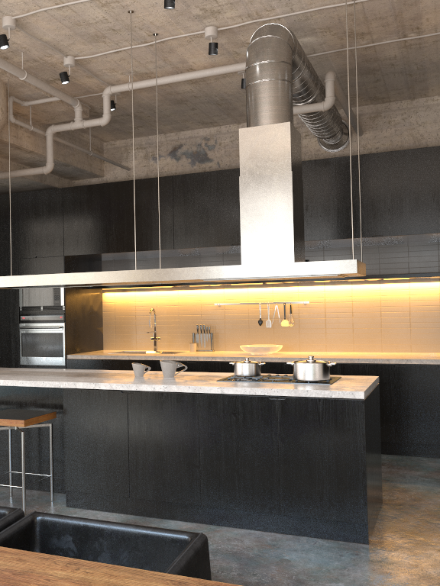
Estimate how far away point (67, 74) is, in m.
6.08
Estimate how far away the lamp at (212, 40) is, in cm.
553.9
